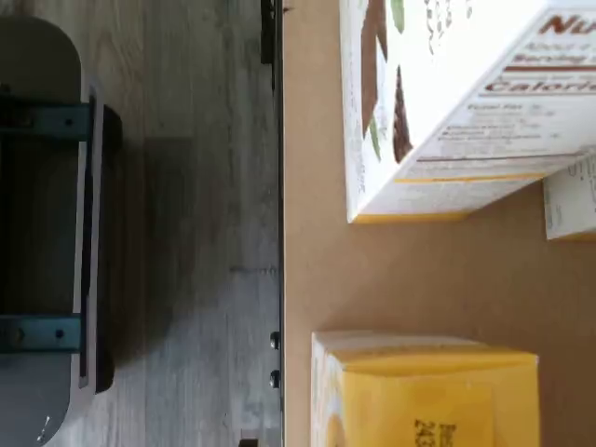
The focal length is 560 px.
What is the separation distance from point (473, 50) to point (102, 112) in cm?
73.2

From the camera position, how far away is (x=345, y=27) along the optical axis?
0.246 metres

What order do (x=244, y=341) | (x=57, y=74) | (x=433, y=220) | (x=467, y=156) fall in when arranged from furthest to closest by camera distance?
1. (x=244, y=341)
2. (x=57, y=74)
3. (x=433, y=220)
4. (x=467, y=156)

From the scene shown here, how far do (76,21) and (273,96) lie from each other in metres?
0.379

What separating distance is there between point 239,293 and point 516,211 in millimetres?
743

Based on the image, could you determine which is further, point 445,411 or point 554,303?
point 554,303

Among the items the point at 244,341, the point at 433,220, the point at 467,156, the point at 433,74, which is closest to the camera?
the point at 433,74

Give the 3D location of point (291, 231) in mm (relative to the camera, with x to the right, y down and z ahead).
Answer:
(-7, -1, 263)

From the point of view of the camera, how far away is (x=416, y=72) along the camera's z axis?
0.412 ft

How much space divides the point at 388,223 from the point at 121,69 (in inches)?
34.85

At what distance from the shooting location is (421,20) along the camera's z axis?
0.391ft

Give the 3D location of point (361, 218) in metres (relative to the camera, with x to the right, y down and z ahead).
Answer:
(0.025, -0.007, 0.246)

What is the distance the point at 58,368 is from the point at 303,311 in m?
0.469

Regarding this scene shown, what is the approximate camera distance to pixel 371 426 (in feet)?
0.397

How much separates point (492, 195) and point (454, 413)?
103mm

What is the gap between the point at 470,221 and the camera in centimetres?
26.7

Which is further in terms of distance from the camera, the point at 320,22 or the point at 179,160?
the point at 179,160

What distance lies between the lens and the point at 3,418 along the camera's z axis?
61.2 cm

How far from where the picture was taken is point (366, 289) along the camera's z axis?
0.261 metres

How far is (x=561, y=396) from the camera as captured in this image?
0.850ft

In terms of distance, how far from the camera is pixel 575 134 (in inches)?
5.08

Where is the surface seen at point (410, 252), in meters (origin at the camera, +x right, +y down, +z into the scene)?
(0.049, 0.009, 0.264)

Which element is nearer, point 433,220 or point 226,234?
point 433,220
